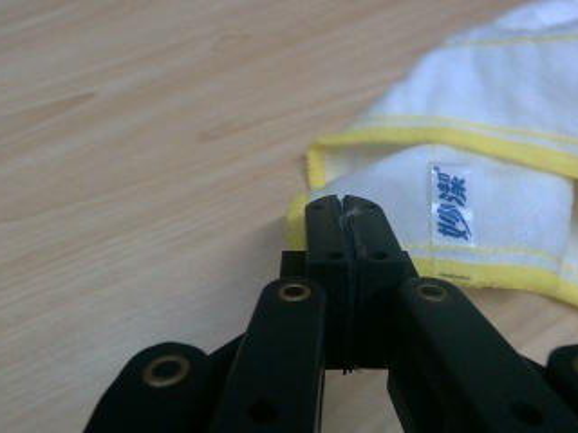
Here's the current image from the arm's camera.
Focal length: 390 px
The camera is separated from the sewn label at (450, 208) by 0.100 metres.
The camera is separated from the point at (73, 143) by 0.178 metres.
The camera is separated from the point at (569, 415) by 0.045 metres.
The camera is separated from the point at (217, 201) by 0.158 metres.
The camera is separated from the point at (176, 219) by 0.155 metres.
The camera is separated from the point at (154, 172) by 0.167 metres.
